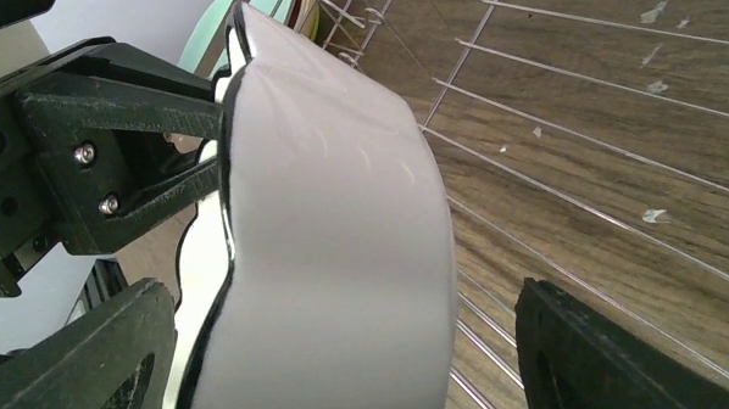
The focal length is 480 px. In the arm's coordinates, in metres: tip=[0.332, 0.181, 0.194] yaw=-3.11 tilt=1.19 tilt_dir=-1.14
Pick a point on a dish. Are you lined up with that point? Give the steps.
Dish: at (328, 259)
Going straight down, the gripper lands at: (638, 384)
Error right in the image ≈ 0.020 m (as if seen from straight overhead; perspective puts the point's pixel left of the landing spot)
Error up in the image ≈ -0.002 m
Image right, in the arm's axes = (cos(yaw), sin(yaw)) = (cos(-3.11), sin(-3.11)) = (-1.000, -0.032)
Image up, in the arm's axes = (-sin(yaw), cos(yaw)) = (0.032, -1.000)
Move = error right × image right + error up × image up = 0.020 × (-1.000, -0.032) + (-0.002) × (0.032, -1.000) = (-0.020, 0.001) m
New position = tip + move = (0.332, 0.181) + (-0.020, 0.001) = (0.312, 0.182) m
Distance to move = √((-0.020)² + 0.001²) = 0.02002 m
Lined up (within 0.02 m)? 0.02002 ≥ 0.02, so no
